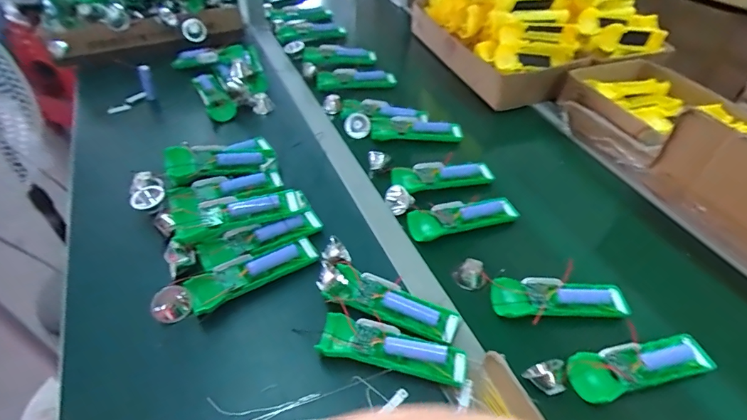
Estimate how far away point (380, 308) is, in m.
0.501
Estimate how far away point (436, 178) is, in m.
0.675
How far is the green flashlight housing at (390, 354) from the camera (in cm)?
46.9
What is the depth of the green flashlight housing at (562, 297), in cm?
53.2
